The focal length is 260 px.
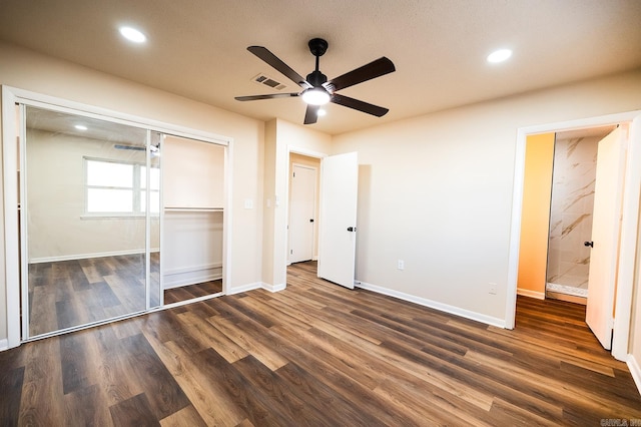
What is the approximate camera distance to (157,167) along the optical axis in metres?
3.02

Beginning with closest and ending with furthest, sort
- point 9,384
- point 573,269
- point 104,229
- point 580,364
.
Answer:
point 9,384, point 580,364, point 104,229, point 573,269

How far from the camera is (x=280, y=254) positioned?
390 centimetres

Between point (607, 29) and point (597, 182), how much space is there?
188cm

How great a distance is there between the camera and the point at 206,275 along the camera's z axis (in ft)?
14.0

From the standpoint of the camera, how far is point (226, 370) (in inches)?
79.5

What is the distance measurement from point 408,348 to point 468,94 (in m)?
2.71

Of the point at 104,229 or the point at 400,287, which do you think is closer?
the point at 104,229

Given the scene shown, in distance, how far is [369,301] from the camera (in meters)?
3.55

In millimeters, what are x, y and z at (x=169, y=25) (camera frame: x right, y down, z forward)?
(-1090, -1358, 1851)

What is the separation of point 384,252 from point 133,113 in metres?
3.61

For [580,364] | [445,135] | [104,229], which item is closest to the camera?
[580,364]

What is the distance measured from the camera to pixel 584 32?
5.80 feet

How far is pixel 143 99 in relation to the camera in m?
2.84

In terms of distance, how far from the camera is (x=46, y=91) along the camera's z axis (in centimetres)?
230

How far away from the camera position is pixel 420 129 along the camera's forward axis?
11.5 feet

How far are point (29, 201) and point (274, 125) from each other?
8.92 feet

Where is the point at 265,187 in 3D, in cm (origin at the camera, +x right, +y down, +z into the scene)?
(-85, -40, 398)

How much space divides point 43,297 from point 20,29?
2.32 metres

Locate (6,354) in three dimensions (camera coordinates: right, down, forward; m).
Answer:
(-2.59, 1.16, 2.11)

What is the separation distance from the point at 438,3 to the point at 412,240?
8.78 ft

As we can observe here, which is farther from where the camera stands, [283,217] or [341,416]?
[283,217]

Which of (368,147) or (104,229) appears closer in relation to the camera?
(104,229)
